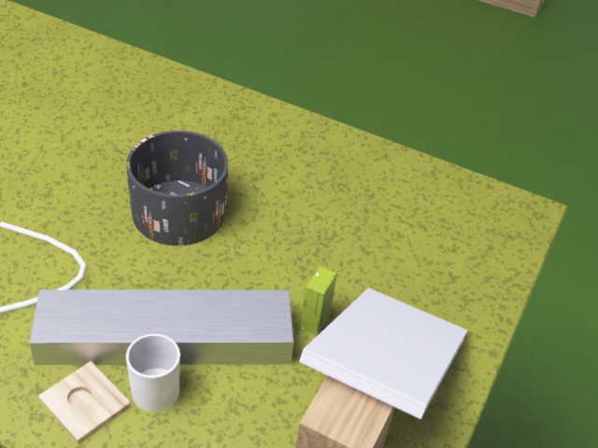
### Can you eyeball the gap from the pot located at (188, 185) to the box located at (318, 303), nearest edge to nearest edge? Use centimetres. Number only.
14.5

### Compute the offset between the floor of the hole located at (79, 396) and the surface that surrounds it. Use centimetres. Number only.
0.7

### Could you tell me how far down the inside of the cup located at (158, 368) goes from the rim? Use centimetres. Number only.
4.9

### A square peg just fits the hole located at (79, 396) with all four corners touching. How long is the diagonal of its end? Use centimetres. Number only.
2.2

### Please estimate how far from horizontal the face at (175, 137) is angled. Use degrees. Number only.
89

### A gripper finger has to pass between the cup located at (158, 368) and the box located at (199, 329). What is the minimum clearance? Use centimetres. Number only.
0.6

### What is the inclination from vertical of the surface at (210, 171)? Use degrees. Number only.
1

